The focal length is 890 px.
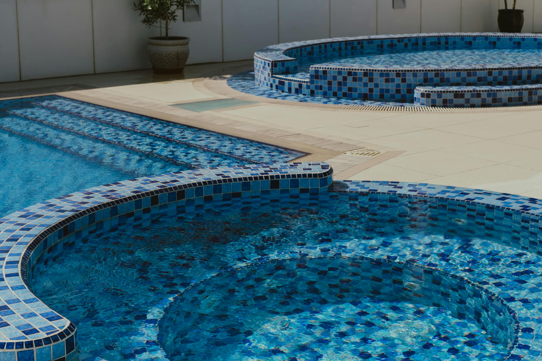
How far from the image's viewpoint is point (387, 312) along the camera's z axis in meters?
5.20

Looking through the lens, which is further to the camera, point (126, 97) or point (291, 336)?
point (126, 97)

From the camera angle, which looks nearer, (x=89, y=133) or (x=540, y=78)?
(x=89, y=133)

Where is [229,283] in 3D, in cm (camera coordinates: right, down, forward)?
(-26, 65, 562)

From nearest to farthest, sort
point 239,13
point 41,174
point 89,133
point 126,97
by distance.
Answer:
point 41,174
point 89,133
point 126,97
point 239,13

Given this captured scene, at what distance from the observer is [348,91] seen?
12.4 m

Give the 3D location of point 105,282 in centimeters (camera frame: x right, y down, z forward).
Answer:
(-104, 64, 560)

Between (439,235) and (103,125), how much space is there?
18.1 ft

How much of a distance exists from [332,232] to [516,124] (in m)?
4.65

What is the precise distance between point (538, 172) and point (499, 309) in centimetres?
316

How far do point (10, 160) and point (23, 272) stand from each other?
440 centimetres

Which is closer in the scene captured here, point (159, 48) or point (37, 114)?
point (37, 114)

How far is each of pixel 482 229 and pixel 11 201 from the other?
160 inches

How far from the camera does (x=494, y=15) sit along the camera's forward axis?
62.9 ft

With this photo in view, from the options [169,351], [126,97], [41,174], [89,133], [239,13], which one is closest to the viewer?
[169,351]

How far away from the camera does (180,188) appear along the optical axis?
6787 mm

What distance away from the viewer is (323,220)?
671cm

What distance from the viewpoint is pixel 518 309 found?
506cm

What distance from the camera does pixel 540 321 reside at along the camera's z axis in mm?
4894

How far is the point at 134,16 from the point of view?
14.8 m

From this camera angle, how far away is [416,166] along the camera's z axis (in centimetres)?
825

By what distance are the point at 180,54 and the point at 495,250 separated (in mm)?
9294

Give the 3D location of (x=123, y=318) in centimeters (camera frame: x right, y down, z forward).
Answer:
(-83, 78, 505)
